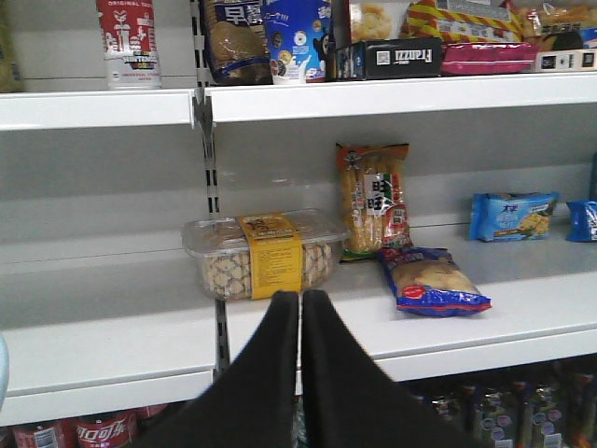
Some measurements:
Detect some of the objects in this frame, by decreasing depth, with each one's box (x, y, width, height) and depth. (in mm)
1. blue snack bag: [566, 201, 31, 41], 820 mm
2. blue snack bag: [469, 191, 91, 51], 816 mm
3. brown snack bag: [337, 144, 75, 116], 777 mm
4. brown snack bag: [200, 0, 71, 85], 660 mm
5. red and white can: [76, 410, 62, 38], 643 mm
6. clear plastic food container: [182, 209, 168, 92], 625 mm
7. blue snack bag: [378, 247, 114, 69], 613 mm
8. pink snack packet: [441, 42, 97, 34], 544 mm
9. blue and white container: [260, 0, 72, 84], 543 mm
10. black box: [335, 37, 107, 43], 468 mm
11. red and white can: [96, 0, 65, 90], 435 mm

